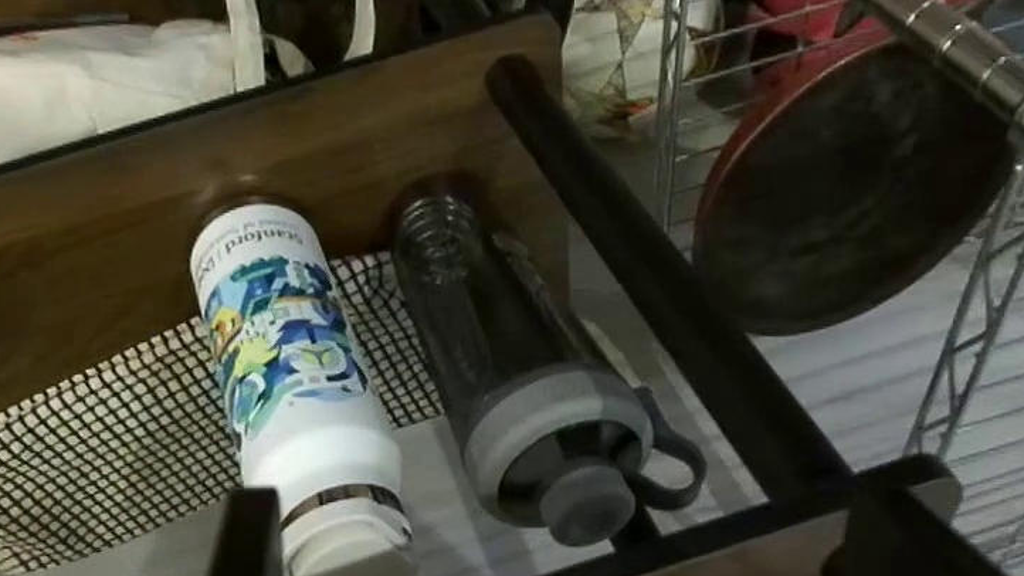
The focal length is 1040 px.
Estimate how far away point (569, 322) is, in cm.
54.0
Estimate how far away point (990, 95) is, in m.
0.430
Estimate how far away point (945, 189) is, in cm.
81.2
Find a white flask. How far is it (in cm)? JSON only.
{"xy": [302, 407], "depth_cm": 48.4}
